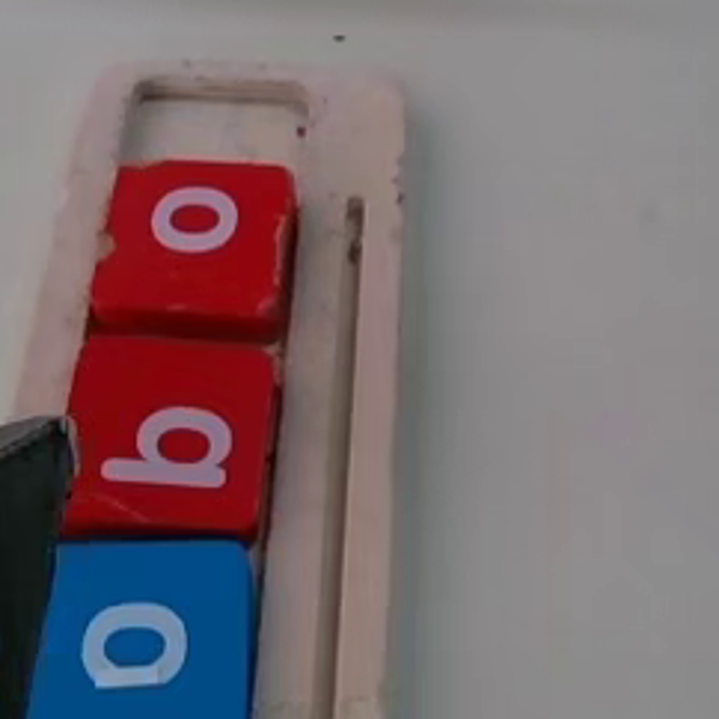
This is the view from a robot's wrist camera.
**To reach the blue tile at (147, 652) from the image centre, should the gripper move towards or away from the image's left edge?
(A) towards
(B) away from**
(A) towards

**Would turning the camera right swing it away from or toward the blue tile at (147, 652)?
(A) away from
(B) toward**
(A) away from

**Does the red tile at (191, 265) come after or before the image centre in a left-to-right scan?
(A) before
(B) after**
(A) before

